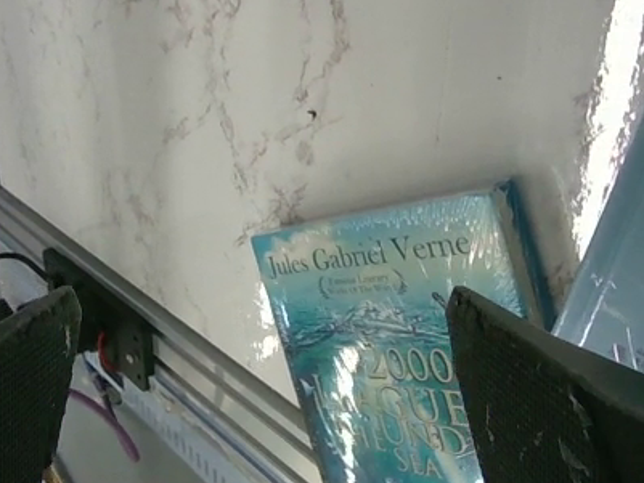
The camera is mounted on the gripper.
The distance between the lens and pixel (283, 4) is 12.1 inches.
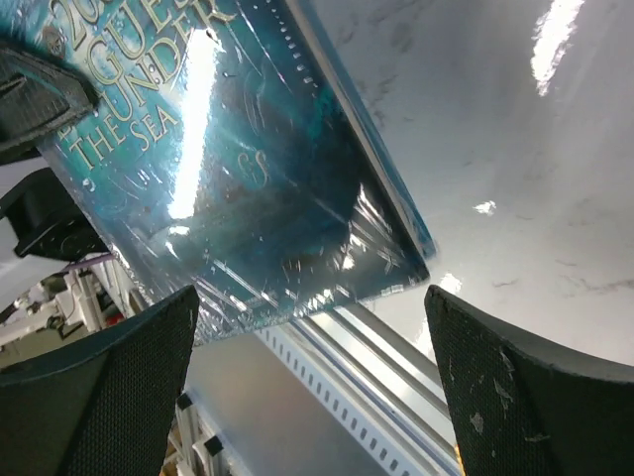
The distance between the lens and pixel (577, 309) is 6.6 inches.
